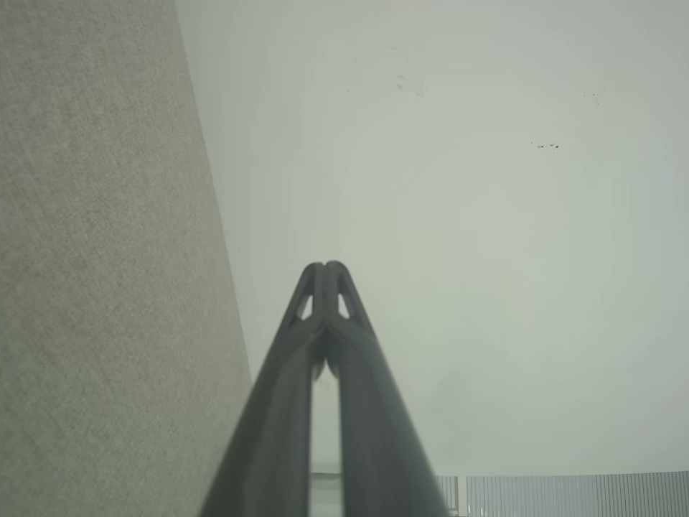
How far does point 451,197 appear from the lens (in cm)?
63.2

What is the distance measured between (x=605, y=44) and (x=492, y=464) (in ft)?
3.614

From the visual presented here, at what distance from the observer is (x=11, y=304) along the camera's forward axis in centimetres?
14.5

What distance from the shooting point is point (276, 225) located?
25.99 inches

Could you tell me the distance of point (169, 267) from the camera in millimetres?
278

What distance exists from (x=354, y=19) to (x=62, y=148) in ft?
1.434

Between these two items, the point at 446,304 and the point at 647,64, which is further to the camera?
the point at 446,304

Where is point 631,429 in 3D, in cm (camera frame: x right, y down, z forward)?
(79.2, 47.2, 97.1)

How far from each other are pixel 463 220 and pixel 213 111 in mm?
470

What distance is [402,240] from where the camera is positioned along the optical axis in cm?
68.3

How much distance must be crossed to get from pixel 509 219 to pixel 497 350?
36.0cm

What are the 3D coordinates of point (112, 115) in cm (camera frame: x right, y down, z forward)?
(-14.1, -8.7, 20.5)

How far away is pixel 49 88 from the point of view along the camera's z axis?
0.159 m

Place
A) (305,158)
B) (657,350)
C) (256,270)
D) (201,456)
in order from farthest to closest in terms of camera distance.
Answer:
1. (657,350)
2. (256,270)
3. (305,158)
4. (201,456)

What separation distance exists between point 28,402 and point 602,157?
0.760 meters

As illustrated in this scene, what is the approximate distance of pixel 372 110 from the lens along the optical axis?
1.776 feet

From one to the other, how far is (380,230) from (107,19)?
0.523 meters

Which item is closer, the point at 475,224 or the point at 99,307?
the point at 99,307

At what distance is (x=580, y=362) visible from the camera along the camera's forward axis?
2.898 ft

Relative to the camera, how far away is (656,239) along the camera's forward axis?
0.677m

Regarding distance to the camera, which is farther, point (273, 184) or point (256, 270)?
point (256, 270)

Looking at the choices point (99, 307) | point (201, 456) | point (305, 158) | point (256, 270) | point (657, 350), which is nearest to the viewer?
point (99, 307)

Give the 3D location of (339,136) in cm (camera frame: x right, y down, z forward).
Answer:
(-0.9, -19.9, 56.5)
